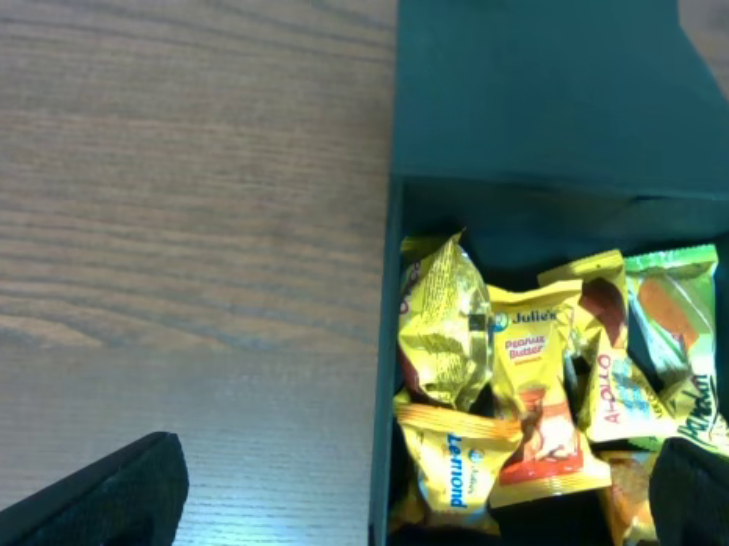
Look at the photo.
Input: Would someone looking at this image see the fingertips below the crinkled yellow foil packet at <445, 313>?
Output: yes
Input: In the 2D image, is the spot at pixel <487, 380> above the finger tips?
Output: yes
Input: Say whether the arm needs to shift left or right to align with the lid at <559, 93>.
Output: right
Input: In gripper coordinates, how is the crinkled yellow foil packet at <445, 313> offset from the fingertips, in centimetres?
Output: 1.7 centimetres right / 6.7 centimetres down / 17.4 centimetres forward
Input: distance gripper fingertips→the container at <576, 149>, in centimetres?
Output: 20.8 centimetres
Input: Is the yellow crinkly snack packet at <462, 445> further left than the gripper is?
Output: no
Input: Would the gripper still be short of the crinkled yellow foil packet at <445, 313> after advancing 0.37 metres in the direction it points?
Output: no
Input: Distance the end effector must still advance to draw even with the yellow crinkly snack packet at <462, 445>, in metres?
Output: 0.122 metres
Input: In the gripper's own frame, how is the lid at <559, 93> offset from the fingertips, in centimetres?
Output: 8.2 centimetres right / 4.2 centimetres up / 23.6 centimetres forward
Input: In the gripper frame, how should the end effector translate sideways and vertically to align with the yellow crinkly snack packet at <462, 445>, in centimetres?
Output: 2.4 centimetres right / 11.3 centimetres down
